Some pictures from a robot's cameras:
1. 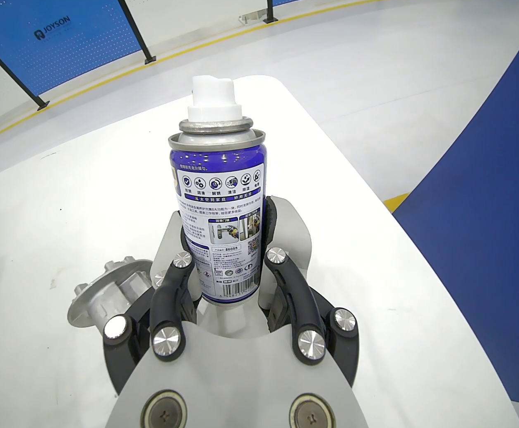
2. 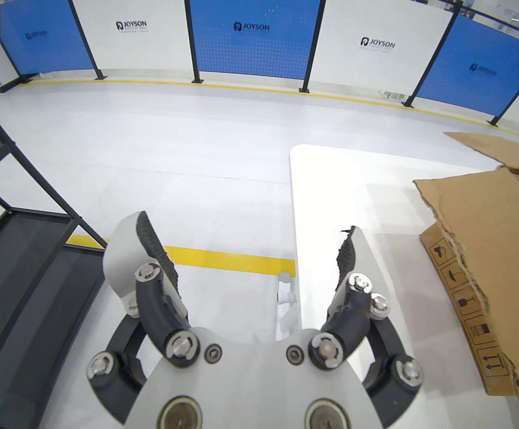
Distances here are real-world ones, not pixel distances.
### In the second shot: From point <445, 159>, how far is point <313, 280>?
2.38 m

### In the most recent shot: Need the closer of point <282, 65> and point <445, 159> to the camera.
point <445, 159>

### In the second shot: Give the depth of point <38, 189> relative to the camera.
1.23 m

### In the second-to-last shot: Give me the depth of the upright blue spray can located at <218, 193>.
0.08 m

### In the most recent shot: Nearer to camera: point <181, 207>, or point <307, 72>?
point <181, 207>

